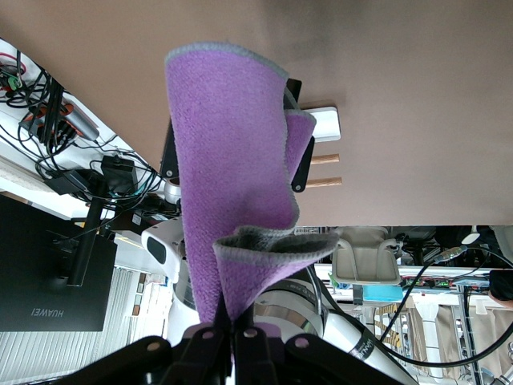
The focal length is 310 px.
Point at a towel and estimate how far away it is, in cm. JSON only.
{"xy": [239, 152], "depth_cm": 16.3}
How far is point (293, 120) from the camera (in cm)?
19.9
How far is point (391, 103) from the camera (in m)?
0.537
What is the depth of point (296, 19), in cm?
40.7
